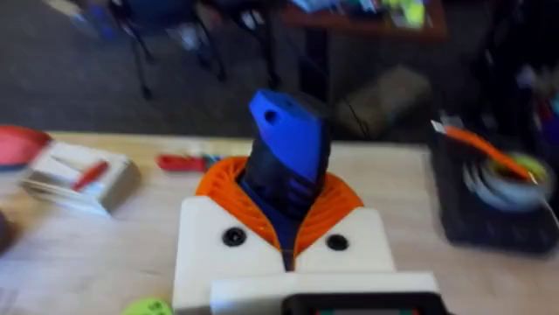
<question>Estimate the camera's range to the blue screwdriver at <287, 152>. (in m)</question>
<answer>0.17 m</answer>
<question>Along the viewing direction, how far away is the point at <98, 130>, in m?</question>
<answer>2.20 m</answer>
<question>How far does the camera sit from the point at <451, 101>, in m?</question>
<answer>2.27 m</answer>
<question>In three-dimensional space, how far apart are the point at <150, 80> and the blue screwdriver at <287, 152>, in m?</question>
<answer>2.67 m</answer>
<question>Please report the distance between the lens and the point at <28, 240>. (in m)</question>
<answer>0.59 m</answer>
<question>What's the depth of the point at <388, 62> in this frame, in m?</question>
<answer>2.61 m</answer>
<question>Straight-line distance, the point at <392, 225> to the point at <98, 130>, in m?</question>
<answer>2.20 m</answer>
